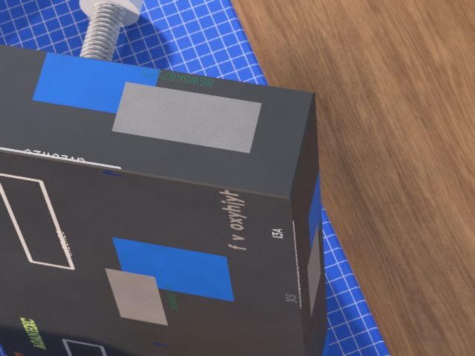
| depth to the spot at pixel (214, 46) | 106.8 centimeters. |
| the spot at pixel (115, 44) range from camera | 105.6 centimeters. |
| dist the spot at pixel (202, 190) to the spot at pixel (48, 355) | 25.7 centimeters. |
